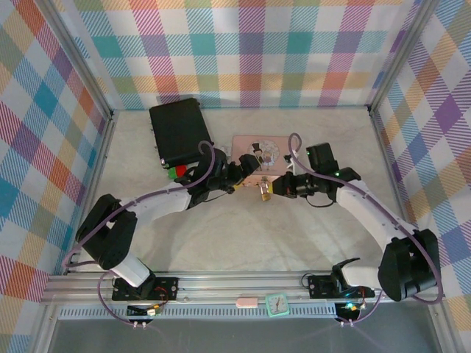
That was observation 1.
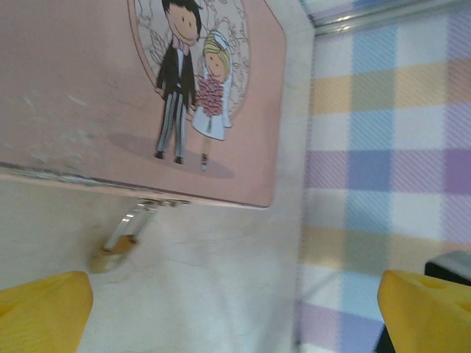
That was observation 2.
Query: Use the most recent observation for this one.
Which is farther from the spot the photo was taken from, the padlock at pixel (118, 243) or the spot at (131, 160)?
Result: the padlock at pixel (118, 243)
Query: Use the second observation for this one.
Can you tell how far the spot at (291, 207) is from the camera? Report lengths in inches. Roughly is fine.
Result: 22 inches
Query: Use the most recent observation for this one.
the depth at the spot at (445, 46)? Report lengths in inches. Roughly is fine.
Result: 22 inches
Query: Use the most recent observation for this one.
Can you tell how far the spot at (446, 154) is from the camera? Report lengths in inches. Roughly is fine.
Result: 22 inches
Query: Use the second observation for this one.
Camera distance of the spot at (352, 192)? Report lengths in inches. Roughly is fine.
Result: 25 inches
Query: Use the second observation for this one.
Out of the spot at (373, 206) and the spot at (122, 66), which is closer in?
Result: the spot at (122, 66)
